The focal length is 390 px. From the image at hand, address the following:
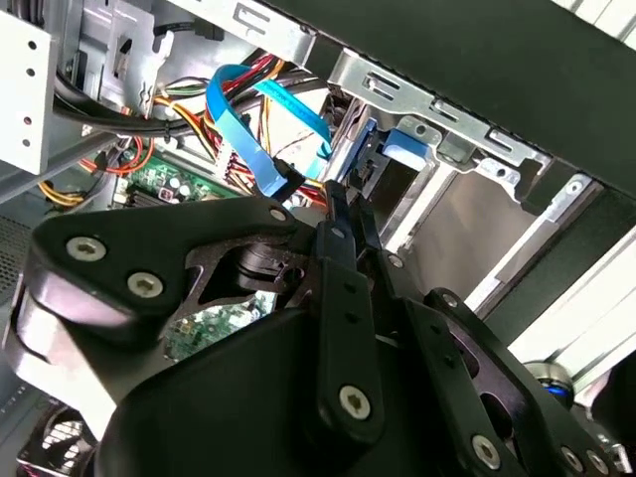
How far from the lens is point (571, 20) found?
111mm

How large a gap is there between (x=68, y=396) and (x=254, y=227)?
0.05 meters

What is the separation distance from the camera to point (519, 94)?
122mm

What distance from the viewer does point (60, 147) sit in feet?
0.77

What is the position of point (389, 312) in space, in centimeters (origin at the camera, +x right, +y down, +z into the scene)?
(2.0, 2.1, 10.8)

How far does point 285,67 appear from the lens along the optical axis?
221 millimetres

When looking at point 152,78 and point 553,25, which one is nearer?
point 553,25

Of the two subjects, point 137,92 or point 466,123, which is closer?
point 466,123

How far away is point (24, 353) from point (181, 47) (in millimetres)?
265

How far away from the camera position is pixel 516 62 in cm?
11.7

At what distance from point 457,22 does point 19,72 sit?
0.16 m

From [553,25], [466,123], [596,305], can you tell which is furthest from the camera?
[596,305]

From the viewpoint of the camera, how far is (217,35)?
0.907ft

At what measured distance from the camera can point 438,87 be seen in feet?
0.40

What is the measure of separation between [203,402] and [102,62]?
0.31 metres

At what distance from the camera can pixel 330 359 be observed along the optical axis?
0.07 m

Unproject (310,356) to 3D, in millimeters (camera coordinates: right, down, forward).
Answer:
(-1, 24, 78)
